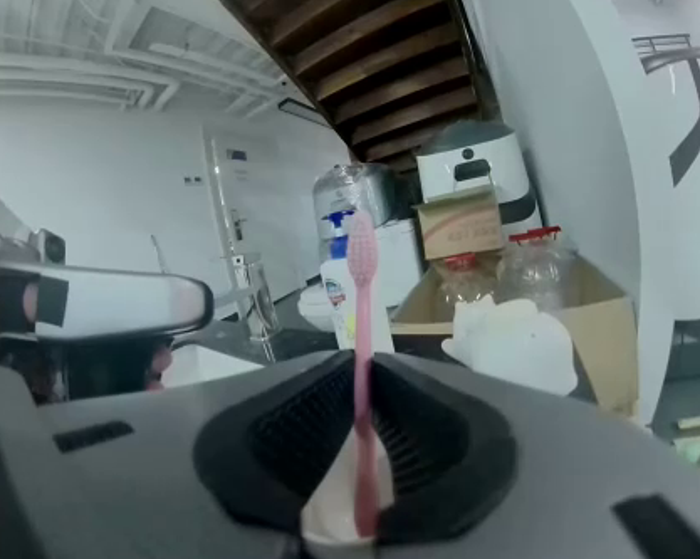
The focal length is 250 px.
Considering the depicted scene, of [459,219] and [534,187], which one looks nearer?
[459,219]

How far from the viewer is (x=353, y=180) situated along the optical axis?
4.477 feet

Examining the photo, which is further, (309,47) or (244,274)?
(309,47)

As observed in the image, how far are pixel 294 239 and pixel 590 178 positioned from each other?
3.00m

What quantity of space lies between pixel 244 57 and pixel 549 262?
2.79 m

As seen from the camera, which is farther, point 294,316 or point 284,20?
point 294,316

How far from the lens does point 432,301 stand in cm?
86.9

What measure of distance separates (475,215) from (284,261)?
98.69 inches

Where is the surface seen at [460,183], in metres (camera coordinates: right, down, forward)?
(0.476, -0.403, 0.972)

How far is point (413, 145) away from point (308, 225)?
1.84 meters

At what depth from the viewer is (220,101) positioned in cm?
224.0

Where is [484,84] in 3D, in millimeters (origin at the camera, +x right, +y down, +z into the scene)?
(984, -1414, 1368)

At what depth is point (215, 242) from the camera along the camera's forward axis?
2.31 m

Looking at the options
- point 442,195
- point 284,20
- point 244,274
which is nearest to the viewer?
point 244,274

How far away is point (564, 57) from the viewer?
32.3 cm

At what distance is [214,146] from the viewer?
224.2 cm

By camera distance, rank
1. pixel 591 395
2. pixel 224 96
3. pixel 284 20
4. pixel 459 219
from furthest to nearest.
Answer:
1. pixel 224 96
2. pixel 284 20
3. pixel 459 219
4. pixel 591 395

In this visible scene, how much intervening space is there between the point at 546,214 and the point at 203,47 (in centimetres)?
278.8

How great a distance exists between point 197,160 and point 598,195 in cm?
285.6

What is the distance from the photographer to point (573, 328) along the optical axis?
39.8cm

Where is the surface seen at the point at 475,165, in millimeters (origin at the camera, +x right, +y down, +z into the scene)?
(531, -471, 916)

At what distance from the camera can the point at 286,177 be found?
3.04 metres

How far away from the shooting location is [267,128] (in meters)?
2.78
